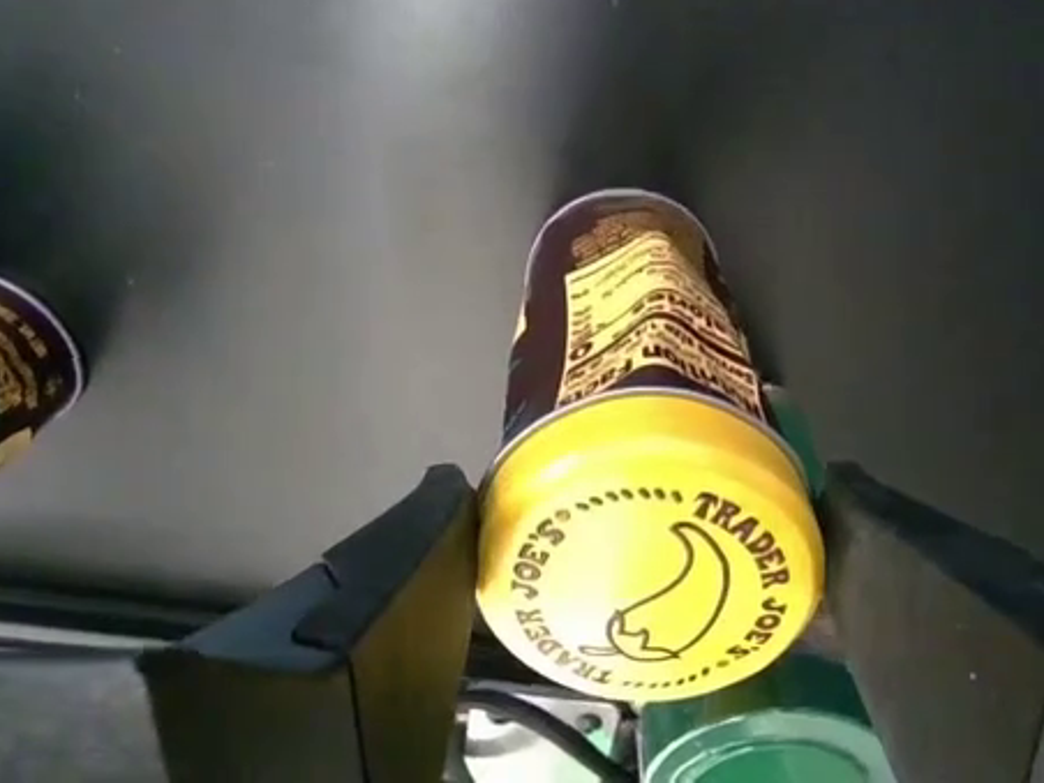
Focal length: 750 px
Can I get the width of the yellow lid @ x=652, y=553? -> Looks like 1.7 inches.
